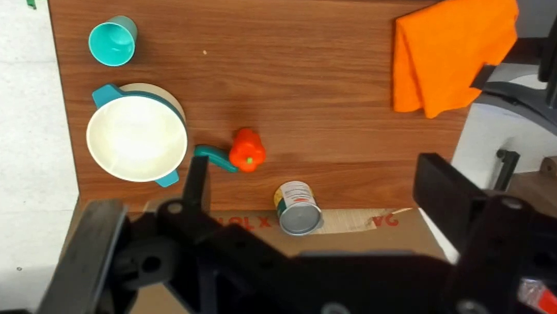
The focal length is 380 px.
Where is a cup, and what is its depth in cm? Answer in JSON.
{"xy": [112, 39], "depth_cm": 43.8}
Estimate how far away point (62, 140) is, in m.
1.318
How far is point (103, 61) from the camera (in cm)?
42.2
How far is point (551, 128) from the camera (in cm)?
63.6
